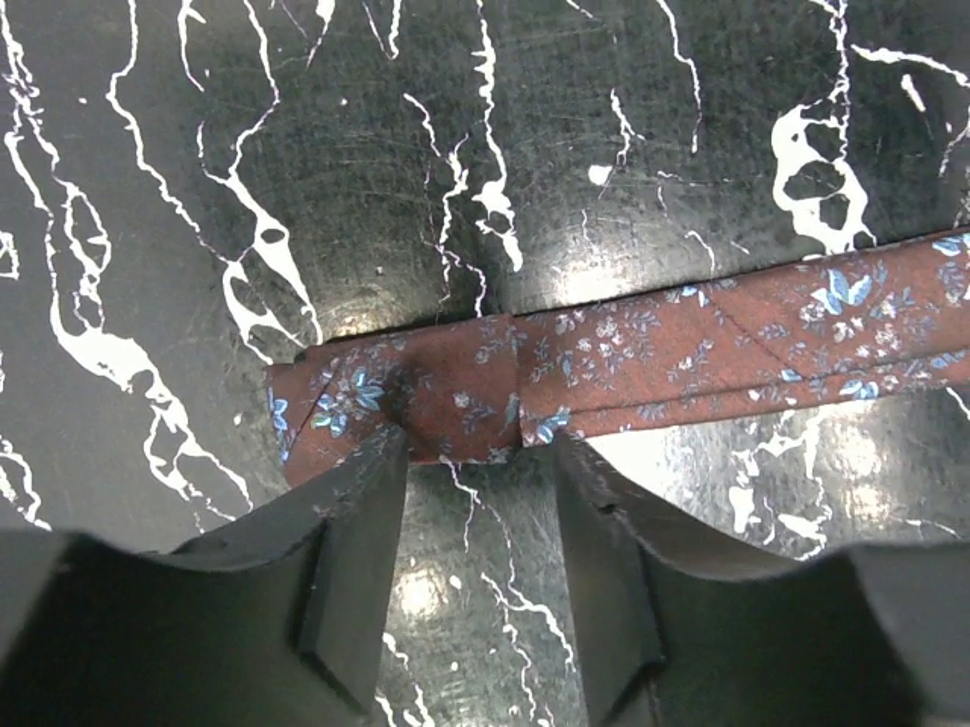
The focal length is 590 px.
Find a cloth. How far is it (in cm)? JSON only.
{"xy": [867, 324], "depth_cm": 16.4}
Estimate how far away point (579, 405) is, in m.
0.17
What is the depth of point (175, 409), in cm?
18.2
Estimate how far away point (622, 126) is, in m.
0.17
